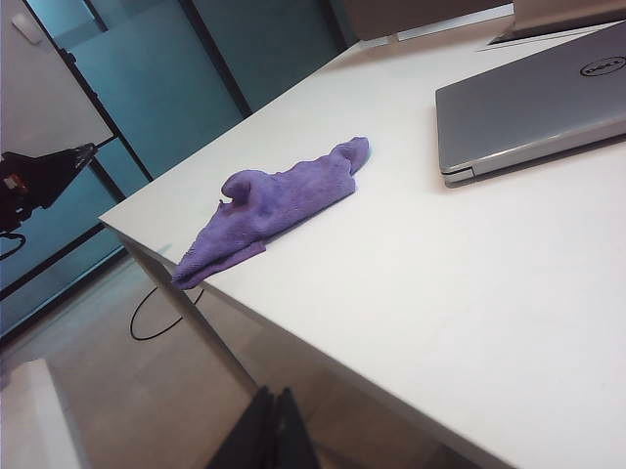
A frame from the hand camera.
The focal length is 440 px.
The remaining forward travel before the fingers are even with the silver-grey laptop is 358 mm.
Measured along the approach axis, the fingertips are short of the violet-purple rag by 369 mm.
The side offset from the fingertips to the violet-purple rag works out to 52 mm to the left.
